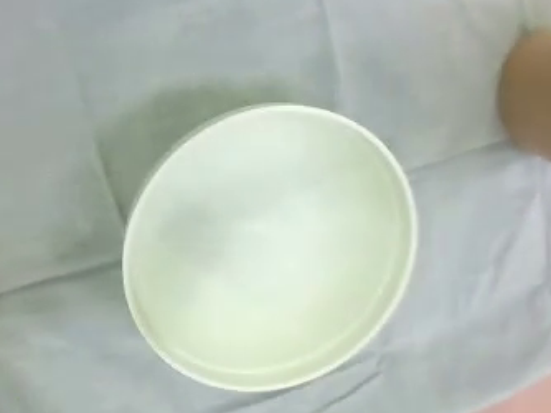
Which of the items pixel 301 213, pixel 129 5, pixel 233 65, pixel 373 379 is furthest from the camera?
pixel 373 379

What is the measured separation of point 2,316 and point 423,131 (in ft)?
0.700

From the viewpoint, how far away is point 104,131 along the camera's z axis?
0.234 metres

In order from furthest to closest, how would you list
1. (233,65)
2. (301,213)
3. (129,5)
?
(301,213) > (233,65) > (129,5)

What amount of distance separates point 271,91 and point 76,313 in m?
0.130

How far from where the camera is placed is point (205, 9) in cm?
23.3

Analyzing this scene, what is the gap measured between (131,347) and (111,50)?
0.446 ft

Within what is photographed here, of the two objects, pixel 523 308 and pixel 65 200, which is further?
pixel 523 308

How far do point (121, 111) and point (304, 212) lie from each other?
9.2 centimetres

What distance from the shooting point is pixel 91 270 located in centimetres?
25.0

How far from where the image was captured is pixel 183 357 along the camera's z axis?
22.9 centimetres

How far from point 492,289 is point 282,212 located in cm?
14.2

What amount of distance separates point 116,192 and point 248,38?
0.084 metres

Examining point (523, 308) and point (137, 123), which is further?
point (523, 308)

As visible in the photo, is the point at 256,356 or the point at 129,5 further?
the point at 256,356

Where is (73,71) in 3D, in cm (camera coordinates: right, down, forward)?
(-7.8, -5.4, 22.2)

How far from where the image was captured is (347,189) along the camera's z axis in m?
0.257

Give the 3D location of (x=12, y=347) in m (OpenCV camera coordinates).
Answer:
(-0.119, 0.064, 0.249)

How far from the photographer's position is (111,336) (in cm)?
26.4

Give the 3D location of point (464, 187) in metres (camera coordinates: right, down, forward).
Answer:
(0.098, -0.010, 0.299)

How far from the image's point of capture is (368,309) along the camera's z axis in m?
0.250

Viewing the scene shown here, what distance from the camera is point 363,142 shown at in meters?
0.230

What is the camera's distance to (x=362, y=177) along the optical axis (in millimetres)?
247
